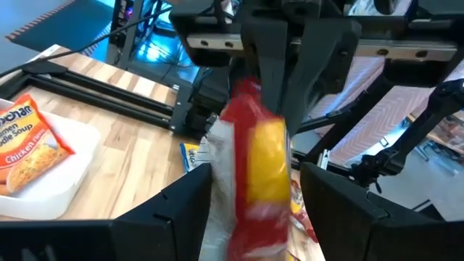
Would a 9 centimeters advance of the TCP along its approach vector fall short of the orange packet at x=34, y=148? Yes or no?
Yes.

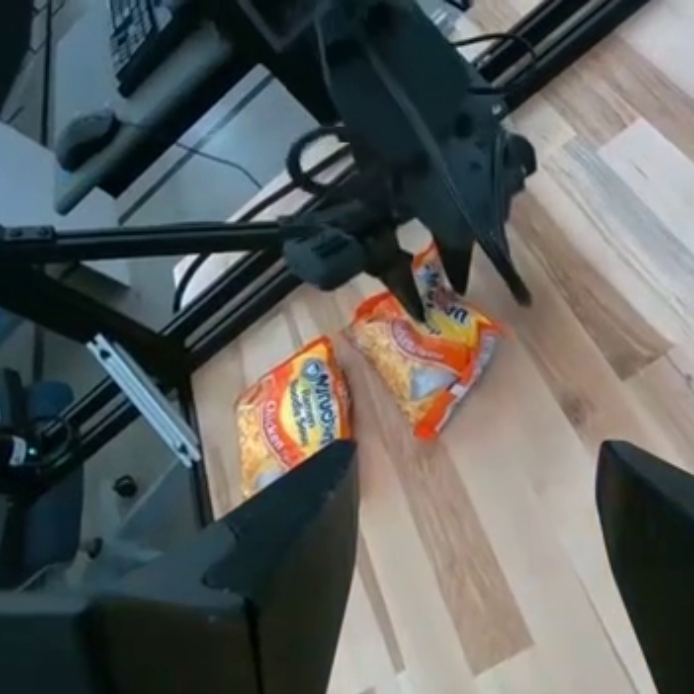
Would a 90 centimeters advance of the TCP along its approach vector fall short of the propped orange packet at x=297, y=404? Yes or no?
No.

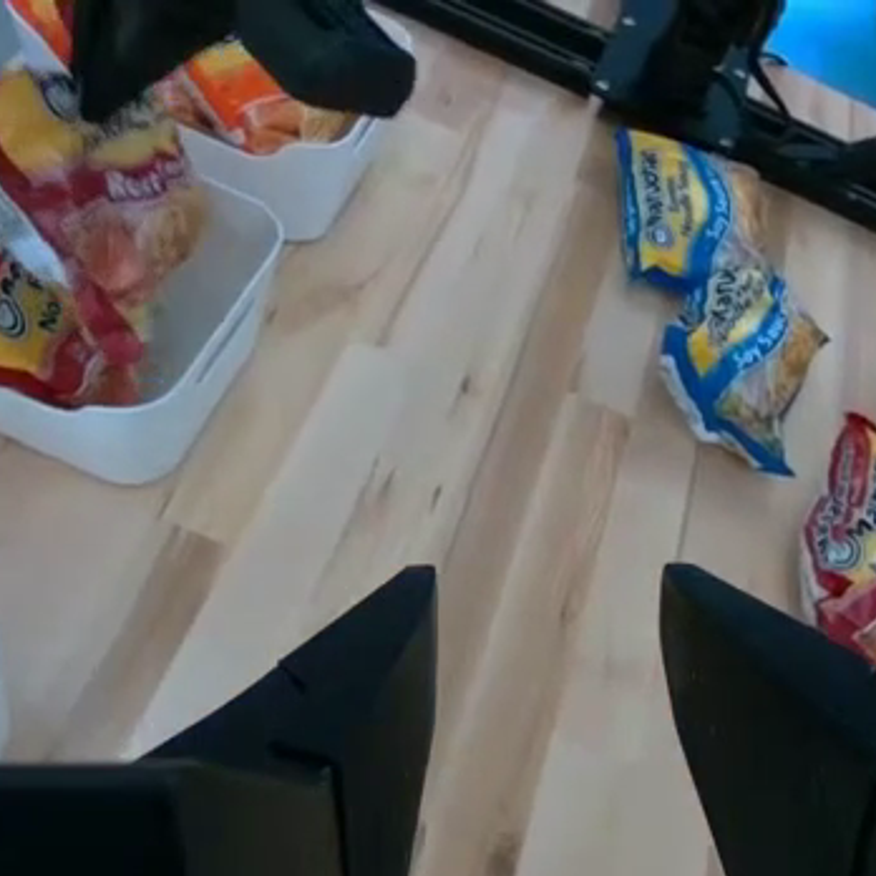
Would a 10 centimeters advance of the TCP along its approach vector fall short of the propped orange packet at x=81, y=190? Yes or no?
Yes.

